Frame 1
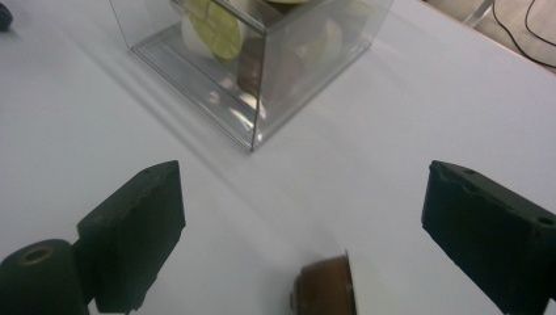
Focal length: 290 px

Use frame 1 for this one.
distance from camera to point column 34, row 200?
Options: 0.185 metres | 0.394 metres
0.185 metres
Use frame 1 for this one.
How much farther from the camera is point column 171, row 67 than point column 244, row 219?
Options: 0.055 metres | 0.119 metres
0.055 metres
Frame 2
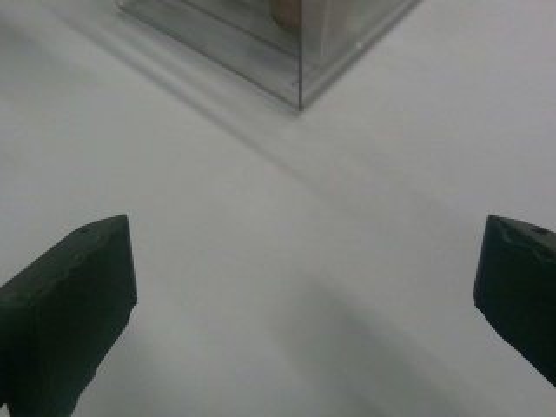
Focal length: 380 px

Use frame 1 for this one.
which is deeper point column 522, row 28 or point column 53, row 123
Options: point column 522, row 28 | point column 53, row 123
point column 522, row 28
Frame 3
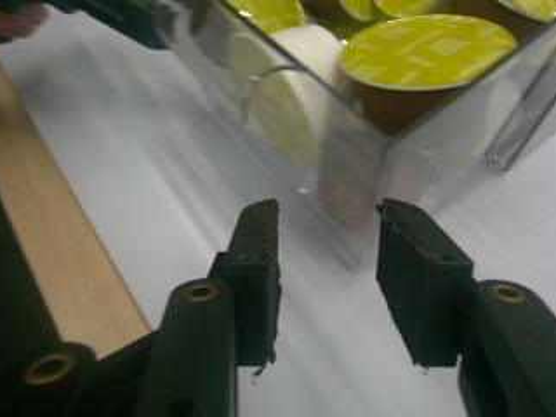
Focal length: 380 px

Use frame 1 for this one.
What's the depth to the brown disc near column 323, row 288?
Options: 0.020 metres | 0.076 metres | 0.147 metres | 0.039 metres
0.147 metres
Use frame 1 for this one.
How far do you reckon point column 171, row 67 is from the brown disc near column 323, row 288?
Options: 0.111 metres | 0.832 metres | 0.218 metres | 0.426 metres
0.218 metres
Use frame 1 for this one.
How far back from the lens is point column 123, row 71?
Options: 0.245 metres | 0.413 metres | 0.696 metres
0.245 metres
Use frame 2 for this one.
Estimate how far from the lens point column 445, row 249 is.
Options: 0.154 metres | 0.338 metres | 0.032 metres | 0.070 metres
0.154 metres
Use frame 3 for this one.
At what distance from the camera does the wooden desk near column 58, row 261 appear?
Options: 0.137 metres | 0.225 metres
0.225 metres
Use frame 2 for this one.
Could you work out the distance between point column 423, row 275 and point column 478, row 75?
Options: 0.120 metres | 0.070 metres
0.120 metres
